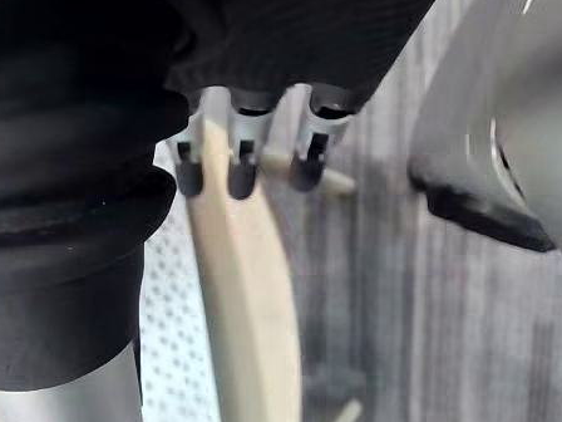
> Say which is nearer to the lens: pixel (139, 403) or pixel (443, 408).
pixel (139, 403)
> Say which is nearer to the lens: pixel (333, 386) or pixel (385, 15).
pixel (385, 15)
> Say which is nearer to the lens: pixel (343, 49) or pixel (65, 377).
pixel (65, 377)
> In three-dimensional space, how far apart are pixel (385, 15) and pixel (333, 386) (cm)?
70.1
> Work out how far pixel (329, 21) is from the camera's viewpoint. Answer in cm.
7.6
